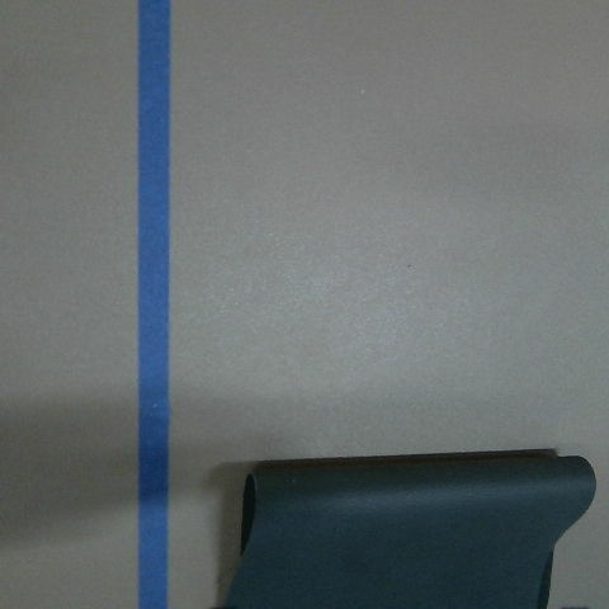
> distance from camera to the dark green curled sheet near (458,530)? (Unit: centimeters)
I'd estimate 24.9 cm.
